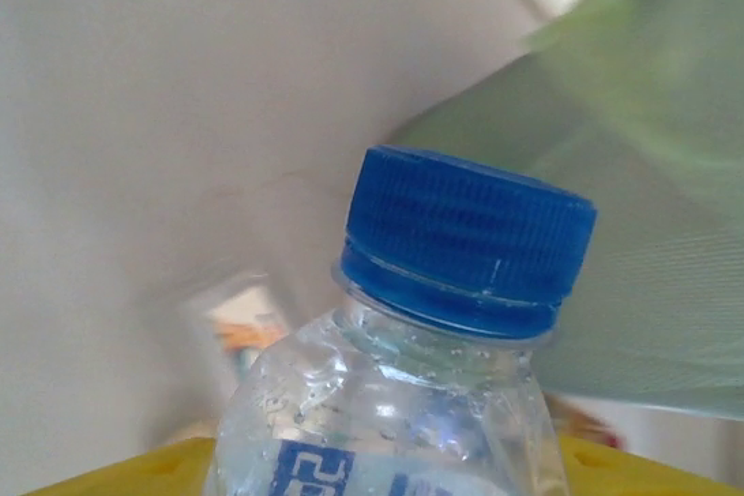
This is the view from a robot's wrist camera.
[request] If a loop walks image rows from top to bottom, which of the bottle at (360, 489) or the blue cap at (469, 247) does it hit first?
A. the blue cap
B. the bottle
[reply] A
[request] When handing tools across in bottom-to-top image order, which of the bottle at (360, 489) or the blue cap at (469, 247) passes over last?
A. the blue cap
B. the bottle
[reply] A
